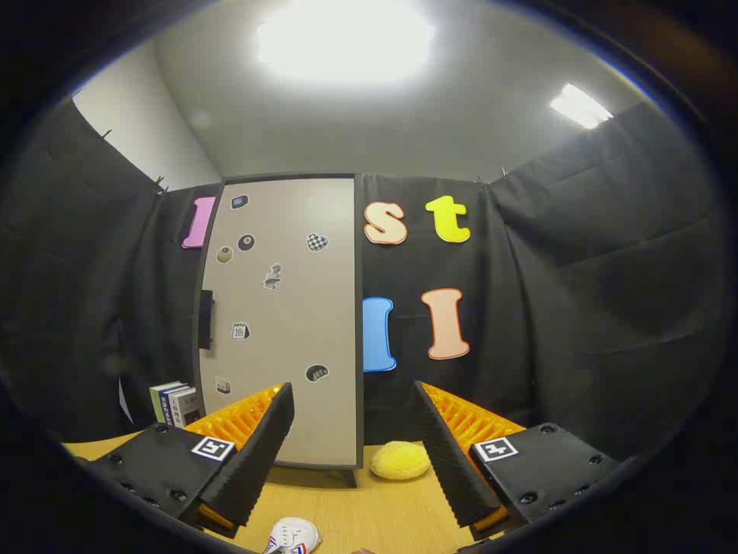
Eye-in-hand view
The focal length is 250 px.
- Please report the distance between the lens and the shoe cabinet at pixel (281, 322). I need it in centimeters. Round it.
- ~48 centimeters
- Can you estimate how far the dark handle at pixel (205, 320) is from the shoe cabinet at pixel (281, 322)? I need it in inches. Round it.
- ~7 inches
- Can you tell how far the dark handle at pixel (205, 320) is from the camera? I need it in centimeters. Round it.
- ~45 centimeters
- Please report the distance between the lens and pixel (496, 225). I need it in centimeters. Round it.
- ~101 centimeters
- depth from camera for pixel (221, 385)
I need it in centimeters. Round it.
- ~43 centimeters
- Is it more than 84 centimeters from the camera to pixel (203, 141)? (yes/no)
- yes
